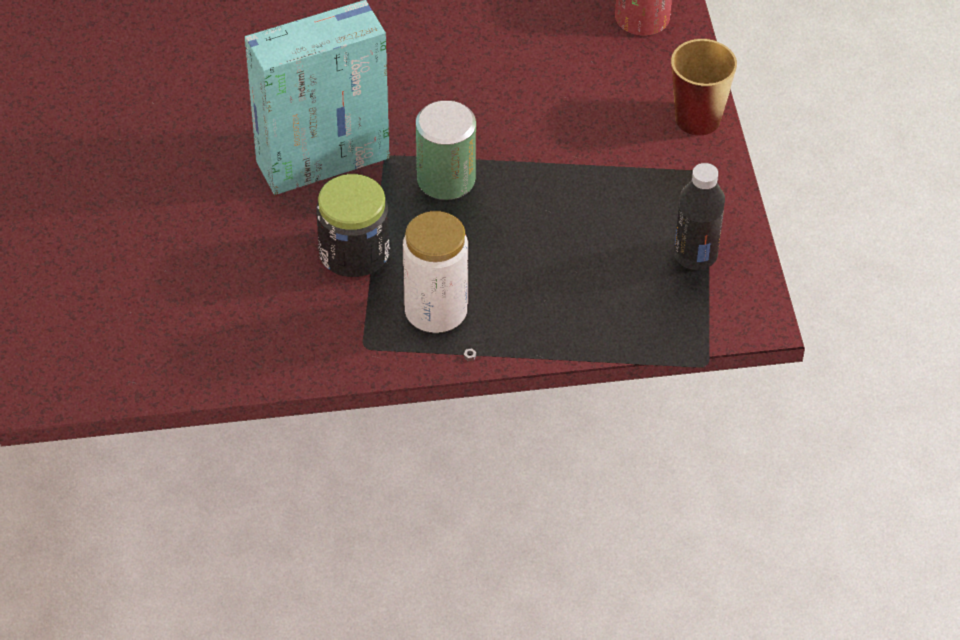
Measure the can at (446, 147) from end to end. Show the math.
Physical size ≈ 12.5 cm
Endpoints: (446, 101), (446, 199)
Size in pixels = 199 - 101 = 98 px
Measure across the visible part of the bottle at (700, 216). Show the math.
Physical size ≈ 5.3 cm
Endpoints: (678, 213), (722, 219)
Size in pixels = sqrt((722 - 678)^2 + (219 - 213)^2) = 44 px
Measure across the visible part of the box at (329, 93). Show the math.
Physical size ≈ 17.3 cm
Endpoints: (252, 117), (386, 77)
Size in pixels = sqrt((386 - 252)^2 + (117 - 77)^2) = 140 px
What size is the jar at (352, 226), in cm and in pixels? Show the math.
Physical size ≈ 12.5 cm
Endpoints: (350, 174), (355, 276)
Size in pixels = sqrt((355 - 350)^2 + (276 - 174)^2) = 102 px
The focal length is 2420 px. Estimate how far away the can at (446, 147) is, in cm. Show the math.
Distance = focal length * physical size / size in pixels = 2420 * 12.5 / 98 = 308.7 cm
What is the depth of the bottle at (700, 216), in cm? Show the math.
Distance = focal length * physical size / size in pixels = 2420 * 5.3 / 44 = 291.5 cm
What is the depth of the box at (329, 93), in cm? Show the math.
Distance = focal length * physical size / size in pixels = 2420 * 17.3 / 140 = 299.0 cm
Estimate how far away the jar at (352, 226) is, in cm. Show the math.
Distance = focal length * physical size / size in pixels = 2420 * 12.5 / 102 = 296.6 cm
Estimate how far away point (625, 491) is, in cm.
375.8
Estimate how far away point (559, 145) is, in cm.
310.6
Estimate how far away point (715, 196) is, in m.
2.891
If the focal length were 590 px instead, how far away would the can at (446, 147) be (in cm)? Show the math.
Distance = focal length * physical size / size in pixels = 590 * 12.5 / 98 = 75.3 cm
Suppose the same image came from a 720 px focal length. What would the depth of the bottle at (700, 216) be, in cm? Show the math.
Distance = focal length * physical size / size in pixels = 720 * 5.3 / 44 = 86.7 cm
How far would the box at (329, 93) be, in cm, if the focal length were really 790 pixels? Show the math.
Distance = focal length * physical size / size in pixels = 790 * 17.3 / 140 = 97.6 cm
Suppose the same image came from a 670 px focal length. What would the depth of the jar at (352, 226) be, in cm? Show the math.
Distance = focal length * physical size / size in pixels = 670 * 12.5 / 102 = 82.1 cm
